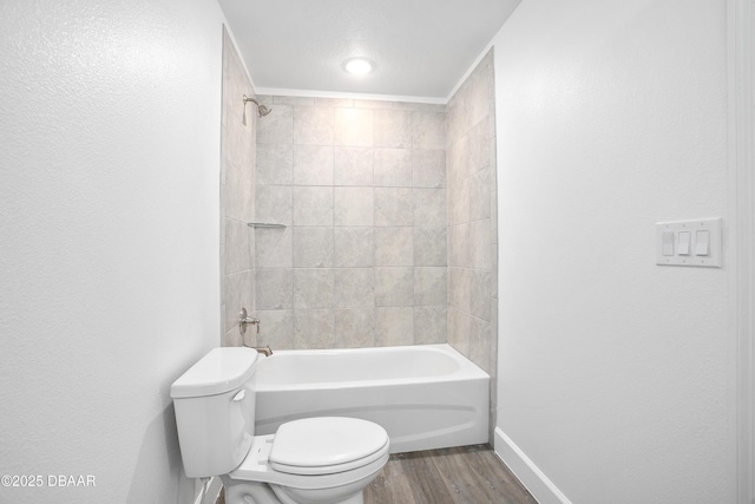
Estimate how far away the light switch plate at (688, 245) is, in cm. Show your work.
Edge pixels: (656, 242), (721, 242)
True size ~ 17.2 cm
Apparent size = 721 - 656 = 65 px
Focal length ~ 370 px
Distance = focal length * true size / apparent size = 370 * 17.2 / 65 = 97.9 cm
